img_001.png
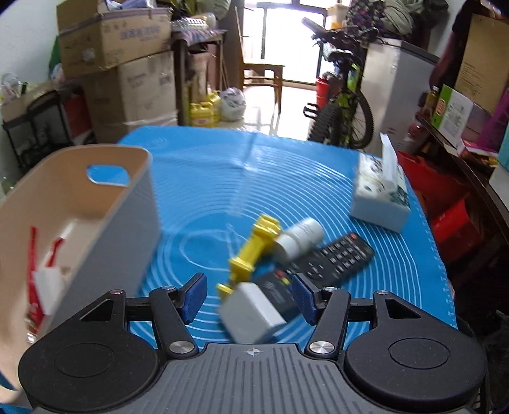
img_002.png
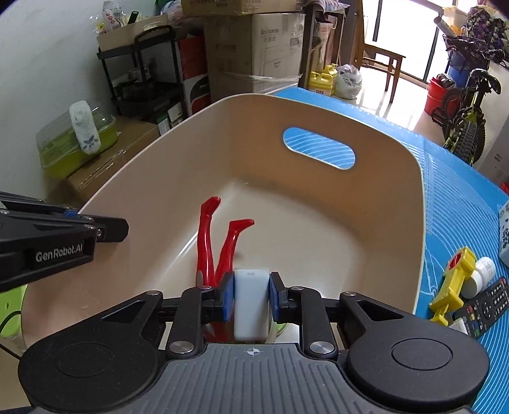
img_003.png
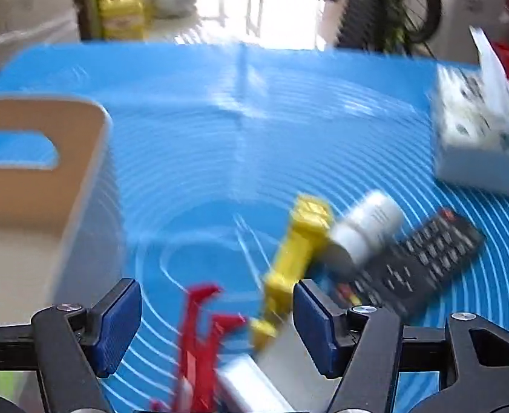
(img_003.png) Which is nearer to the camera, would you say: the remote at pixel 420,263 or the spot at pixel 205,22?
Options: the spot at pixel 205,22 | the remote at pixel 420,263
the remote at pixel 420,263
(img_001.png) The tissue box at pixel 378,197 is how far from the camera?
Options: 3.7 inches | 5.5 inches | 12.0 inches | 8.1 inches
12.0 inches
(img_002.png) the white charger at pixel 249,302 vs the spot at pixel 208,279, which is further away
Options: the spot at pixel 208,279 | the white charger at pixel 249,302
the spot at pixel 208,279
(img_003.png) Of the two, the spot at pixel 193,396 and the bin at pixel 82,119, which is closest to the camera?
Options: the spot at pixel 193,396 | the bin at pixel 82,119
the spot at pixel 193,396
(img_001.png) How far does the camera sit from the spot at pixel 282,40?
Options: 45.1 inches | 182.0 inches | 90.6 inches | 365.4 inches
90.6 inches
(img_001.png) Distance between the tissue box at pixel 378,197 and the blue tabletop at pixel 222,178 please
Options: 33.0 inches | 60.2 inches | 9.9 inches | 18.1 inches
9.9 inches
